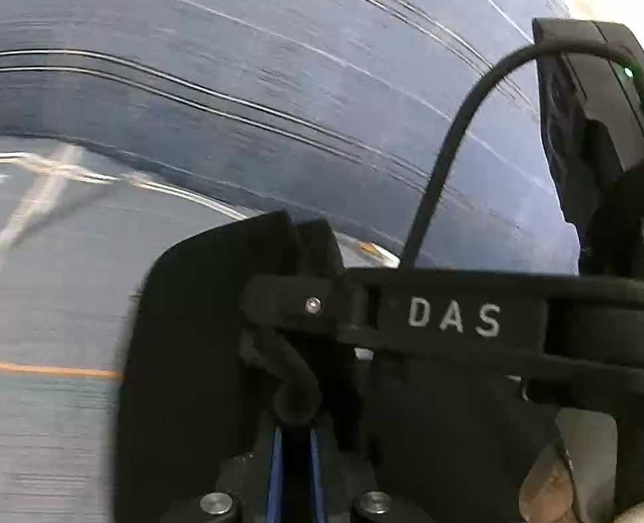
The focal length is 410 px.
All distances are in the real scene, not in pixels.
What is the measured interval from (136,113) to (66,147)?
0.233ft

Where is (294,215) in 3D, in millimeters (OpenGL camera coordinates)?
(-28, 48, -426)

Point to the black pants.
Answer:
[192,374]

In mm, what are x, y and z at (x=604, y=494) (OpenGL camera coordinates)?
(84, -63, -82)

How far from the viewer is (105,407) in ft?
0.573

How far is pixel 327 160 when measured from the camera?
1.302 feet

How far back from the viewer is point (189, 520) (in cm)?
6.6

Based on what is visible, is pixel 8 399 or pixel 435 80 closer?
pixel 8 399

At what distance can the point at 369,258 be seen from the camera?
0.445 metres

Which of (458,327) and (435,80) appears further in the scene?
(435,80)

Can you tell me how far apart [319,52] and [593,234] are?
1.022 feet

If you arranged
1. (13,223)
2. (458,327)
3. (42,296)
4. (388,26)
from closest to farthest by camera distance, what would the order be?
1. (458,327)
2. (42,296)
3. (13,223)
4. (388,26)

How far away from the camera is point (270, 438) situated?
9.7cm

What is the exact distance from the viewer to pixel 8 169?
0.250m

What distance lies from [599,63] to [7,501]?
26.2 centimetres

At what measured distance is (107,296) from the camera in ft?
0.730

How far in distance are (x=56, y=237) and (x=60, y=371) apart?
4.01 inches

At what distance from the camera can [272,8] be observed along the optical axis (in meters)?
0.309

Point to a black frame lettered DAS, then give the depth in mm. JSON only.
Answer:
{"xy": [458, 321], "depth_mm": 72}
